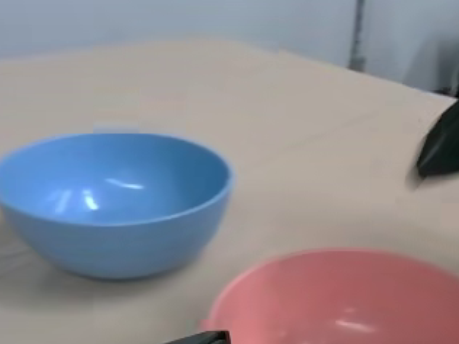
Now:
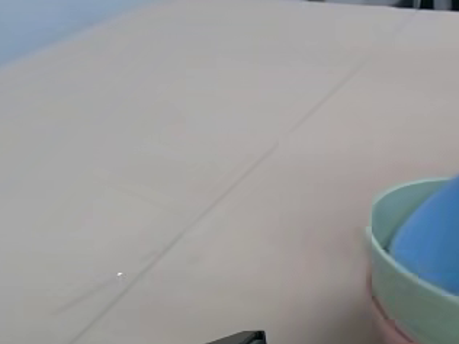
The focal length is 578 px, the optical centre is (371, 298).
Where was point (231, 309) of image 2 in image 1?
[114, 321]
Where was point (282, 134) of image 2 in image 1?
[249, 172]
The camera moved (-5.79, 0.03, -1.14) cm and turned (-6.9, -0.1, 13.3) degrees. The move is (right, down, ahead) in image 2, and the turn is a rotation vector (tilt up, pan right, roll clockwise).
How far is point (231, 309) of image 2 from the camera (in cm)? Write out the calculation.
Same point in image 1: (114, 321)
Lens distortion: small
With the camera's turn undone = (114, 321) rotated by (6.9, 0.1, -13.3) degrees = (120, 310)
Disparity in x = 120 - 231 = -111 px
Pixels from centre = 120 - 371 = -251 px
Depth = (focal length * move right - pixels from centre * move ahead) / disparity = (578 * (-5.79) - (-251) * (-1.14)) / (-111) = (-3346.62 - 286.14) / (-111) = -3632.76 / (-111) = 32.7 cm
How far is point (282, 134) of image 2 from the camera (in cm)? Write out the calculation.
Same point in image 1: (249, 172)
Lens distortion: small
With the camera's turn undone = (249, 172) rotated by (6.9, 0.1, -13.3) degrees = (212, 130)
Disparity in x = 212 - 282 = -70 px
Pixels from centre = 212 - 371 = -159 px
Depth = (focal length * move right - pixels from centre * move ahead) / disparity = (578 * (-5.79) - (-159) * (-1.14)) / (-70) = (-3346.62 - 181.26) / (-70) = -3527.88 / (-70) = 50.4 cm
